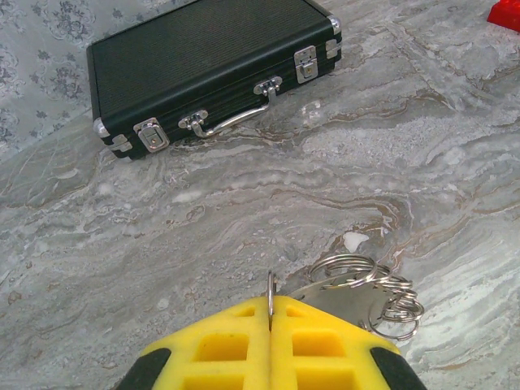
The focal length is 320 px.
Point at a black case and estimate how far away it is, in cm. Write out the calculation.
Position in the image: (208, 64)
Opposite edges: (93, 112), (334, 17)
Span in the image = sqrt((334 - 93)**2 + (112 - 17)**2) = 259 px
True span ~ 28.8 cm
Depth = focal length * true span / span in the image = 320 * 28.8 / 259 = 35.6 cm
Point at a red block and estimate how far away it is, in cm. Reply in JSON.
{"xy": [504, 14], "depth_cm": 38.4}
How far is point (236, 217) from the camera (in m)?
0.319
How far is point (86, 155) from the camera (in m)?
0.419
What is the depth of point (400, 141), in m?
0.328
